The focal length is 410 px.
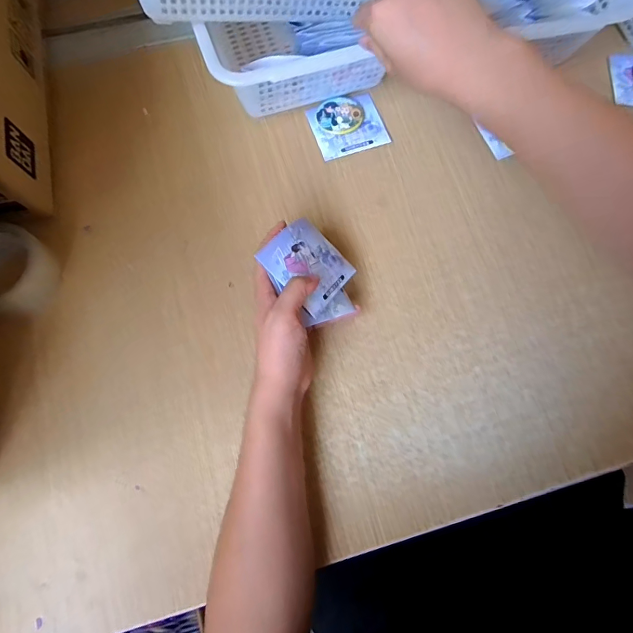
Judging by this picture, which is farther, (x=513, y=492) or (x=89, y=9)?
(x=89, y=9)

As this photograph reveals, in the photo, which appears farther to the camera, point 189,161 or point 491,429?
point 189,161

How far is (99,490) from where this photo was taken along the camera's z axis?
41.8cm

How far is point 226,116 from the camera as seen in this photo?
22.06 inches

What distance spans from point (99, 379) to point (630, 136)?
546 millimetres

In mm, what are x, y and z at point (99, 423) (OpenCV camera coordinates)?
(-231, 113, 440)

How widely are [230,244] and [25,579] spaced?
0.392m

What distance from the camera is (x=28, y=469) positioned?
415 millimetres

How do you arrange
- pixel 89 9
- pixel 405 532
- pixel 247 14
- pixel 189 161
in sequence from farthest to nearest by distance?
pixel 89 9, pixel 189 161, pixel 247 14, pixel 405 532

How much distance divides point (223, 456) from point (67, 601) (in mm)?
186

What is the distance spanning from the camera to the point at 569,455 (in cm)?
45.1

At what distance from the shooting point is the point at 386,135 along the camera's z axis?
1.775 ft

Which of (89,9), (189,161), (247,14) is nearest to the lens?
(247,14)

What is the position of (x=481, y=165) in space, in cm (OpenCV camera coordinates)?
(21.3, -19.5, 53.5)

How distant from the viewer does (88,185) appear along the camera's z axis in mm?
525

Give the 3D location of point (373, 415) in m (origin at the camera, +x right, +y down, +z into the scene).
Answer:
(0.063, 0.109, 0.456)

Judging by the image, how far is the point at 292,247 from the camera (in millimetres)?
425

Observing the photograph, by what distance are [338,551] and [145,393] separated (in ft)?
0.858

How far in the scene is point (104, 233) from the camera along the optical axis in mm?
505

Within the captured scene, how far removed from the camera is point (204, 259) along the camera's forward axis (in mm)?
500

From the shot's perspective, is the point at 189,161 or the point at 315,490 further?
the point at 189,161

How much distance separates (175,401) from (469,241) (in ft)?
1.288

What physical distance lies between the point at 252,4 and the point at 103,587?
2.021 ft
